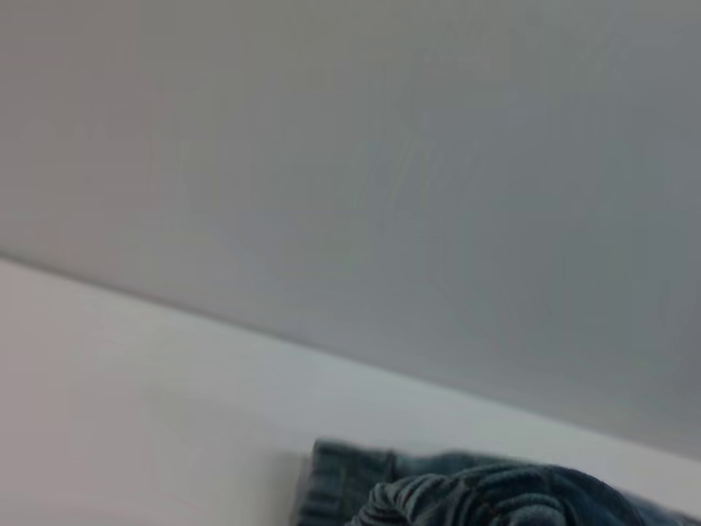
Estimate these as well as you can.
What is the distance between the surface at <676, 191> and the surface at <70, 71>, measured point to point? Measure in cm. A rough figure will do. 33 centimetres
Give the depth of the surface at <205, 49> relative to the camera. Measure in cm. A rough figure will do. 34 centimetres
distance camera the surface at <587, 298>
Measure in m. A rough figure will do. 0.41 metres
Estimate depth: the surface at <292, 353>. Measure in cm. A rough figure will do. 44 centimetres
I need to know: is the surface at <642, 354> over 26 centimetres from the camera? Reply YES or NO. YES
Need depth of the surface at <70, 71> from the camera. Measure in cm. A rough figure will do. 34 centimetres
